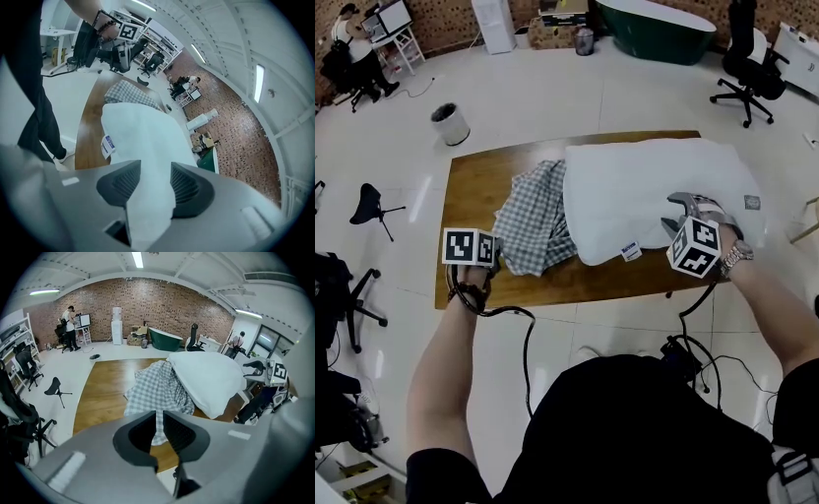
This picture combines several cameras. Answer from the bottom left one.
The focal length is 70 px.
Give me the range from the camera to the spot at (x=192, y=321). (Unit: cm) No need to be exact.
264 centimetres
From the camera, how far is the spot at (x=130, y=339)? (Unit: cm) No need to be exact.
240 centimetres
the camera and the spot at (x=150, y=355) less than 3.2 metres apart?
Yes
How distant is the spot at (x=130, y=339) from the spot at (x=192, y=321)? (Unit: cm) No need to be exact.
264 centimetres
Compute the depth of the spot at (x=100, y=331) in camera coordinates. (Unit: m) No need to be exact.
2.26 metres
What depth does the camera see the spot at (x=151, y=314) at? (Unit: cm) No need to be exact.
231 centimetres
